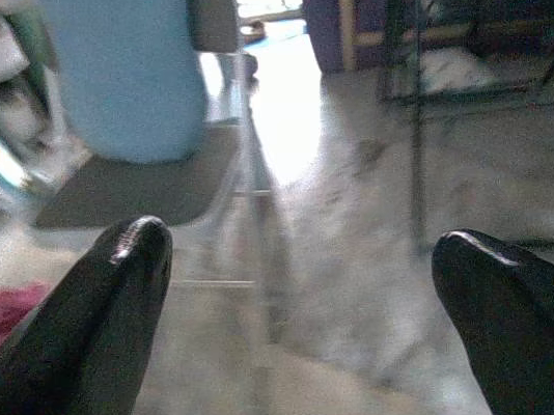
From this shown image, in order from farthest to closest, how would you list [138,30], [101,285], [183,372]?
[183,372] > [138,30] > [101,285]

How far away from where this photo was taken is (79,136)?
835 mm

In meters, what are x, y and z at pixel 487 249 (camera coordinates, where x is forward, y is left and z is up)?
(0.084, -0.042, -0.008)

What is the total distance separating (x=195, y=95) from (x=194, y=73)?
40 mm

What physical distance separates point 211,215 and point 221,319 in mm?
398

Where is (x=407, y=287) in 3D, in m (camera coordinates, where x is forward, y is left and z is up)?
(0.974, -0.303, -0.188)

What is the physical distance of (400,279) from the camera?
0.994m

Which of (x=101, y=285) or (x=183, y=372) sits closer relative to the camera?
(x=101, y=285)

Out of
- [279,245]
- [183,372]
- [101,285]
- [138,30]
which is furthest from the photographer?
[279,245]

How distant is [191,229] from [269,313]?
0.397m

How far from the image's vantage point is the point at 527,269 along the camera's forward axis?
7.5 centimetres

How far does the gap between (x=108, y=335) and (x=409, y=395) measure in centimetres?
85.7

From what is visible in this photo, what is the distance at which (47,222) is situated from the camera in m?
0.739

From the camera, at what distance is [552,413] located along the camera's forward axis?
0.064 metres

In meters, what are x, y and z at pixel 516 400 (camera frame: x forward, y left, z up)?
(0.073, -0.042, -0.034)

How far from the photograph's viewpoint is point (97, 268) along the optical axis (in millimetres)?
74

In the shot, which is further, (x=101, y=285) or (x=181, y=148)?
(x=181, y=148)

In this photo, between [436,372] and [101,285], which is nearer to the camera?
[101,285]

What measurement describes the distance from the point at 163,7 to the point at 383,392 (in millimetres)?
811

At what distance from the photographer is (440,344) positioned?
86.2cm

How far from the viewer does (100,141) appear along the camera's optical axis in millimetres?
825

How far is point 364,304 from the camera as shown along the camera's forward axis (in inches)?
37.81

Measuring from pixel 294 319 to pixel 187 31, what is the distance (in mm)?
637
